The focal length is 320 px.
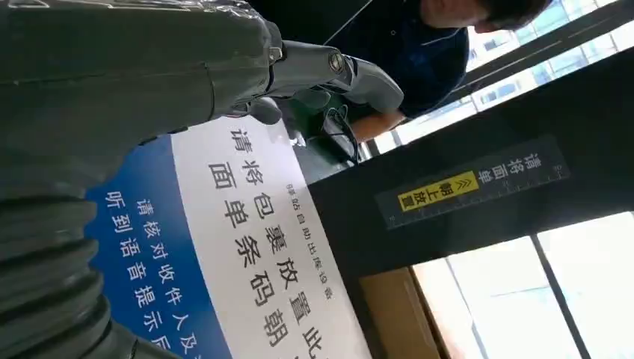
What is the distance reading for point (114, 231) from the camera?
0.718 ft

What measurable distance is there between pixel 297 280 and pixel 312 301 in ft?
0.12

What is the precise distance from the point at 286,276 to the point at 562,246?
137.33 inches

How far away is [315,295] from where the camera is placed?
0.39 meters

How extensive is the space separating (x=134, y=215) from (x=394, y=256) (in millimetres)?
303

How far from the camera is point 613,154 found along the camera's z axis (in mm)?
301

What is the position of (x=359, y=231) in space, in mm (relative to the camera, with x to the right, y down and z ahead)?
(50, 68, 435)

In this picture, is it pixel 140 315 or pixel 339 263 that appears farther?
pixel 339 263

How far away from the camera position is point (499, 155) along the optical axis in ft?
1.14

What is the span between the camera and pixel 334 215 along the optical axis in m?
0.45

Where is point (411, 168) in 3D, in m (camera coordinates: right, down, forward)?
(0.109, -0.015, 0.394)

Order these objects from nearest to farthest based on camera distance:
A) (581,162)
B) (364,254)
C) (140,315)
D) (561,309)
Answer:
(140,315) → (581,162) → (364,254) → (561,309)

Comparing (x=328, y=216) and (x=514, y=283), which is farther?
(x=514, y=283)

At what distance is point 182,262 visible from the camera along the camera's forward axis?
25.5 cm

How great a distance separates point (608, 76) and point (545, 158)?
9.0 centimetres

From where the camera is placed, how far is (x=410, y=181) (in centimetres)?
39.6

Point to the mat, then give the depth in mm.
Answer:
(247,247), 322 mm

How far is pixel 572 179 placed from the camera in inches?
12.53
